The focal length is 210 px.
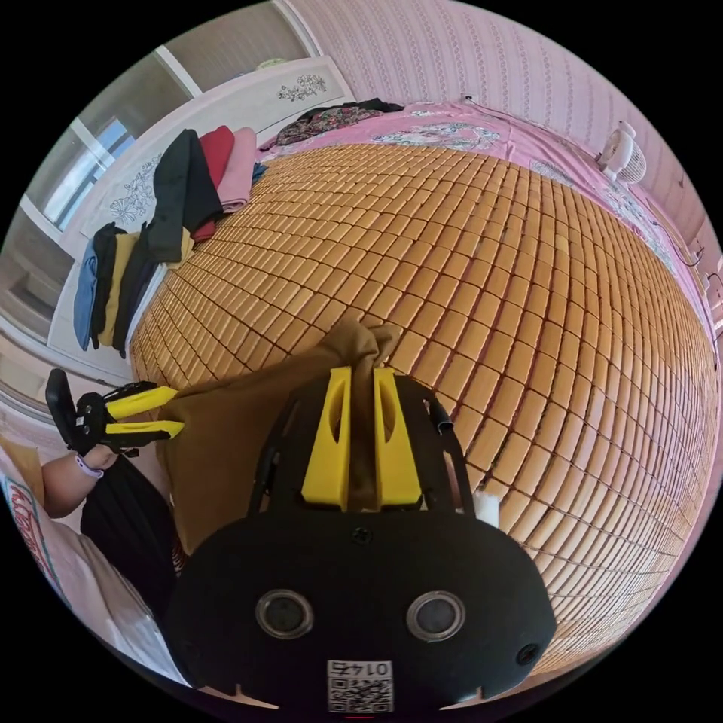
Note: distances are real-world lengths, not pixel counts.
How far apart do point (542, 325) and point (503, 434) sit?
110 mm

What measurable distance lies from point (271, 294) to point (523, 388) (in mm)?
287

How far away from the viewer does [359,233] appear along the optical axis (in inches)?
9.63

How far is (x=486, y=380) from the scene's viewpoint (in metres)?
0.152

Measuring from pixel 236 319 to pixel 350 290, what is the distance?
15.7cm

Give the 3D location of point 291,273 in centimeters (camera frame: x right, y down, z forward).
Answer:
(-8.8, -12.1, 24.7)

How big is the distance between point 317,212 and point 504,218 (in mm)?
278

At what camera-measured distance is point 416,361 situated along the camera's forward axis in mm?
175

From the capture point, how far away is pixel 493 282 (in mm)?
179

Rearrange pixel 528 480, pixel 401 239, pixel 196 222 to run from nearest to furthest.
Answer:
pixel 528 480 < pixel 401 239 < pixel 196 222

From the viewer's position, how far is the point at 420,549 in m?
0.039

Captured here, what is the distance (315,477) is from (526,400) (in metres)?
0.165

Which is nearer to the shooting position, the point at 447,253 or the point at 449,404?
the point at 449,404

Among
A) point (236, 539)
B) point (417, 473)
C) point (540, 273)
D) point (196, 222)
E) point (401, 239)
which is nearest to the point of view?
point (236, 539)

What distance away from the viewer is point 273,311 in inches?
9.21

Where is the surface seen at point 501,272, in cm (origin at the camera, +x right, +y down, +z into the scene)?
(14.9, -10.0, 18.0)

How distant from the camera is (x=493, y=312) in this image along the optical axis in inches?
6.67

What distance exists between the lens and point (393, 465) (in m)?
0.066

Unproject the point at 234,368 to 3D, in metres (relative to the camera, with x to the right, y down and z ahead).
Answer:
(-0.148, 0.002, 0.225)

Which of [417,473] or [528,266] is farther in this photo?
[528,266]

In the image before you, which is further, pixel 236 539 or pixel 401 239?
pixel 401 239

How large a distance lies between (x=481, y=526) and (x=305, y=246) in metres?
0.324

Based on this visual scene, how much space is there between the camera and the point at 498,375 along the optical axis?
0.494 feet
